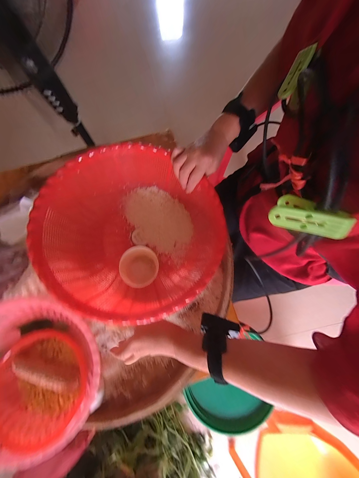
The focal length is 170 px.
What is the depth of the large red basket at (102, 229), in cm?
37.7
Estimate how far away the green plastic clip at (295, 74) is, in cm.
19.2
